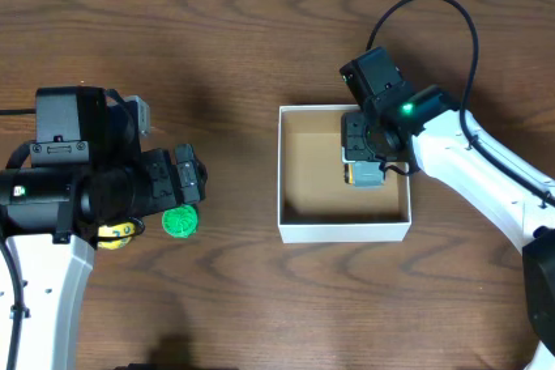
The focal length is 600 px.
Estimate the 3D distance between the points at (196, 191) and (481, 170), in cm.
29.6
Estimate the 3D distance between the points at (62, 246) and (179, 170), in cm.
21.4
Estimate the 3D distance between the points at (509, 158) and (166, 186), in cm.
34.4
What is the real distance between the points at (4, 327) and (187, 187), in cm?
25.5
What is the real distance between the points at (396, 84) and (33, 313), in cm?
43.5
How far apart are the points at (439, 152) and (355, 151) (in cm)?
22.8
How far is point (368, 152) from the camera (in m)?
0.796
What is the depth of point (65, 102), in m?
0.512
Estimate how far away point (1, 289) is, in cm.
43.1
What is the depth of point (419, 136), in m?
0.593
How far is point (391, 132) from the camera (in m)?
0.625
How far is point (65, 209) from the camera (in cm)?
45.1
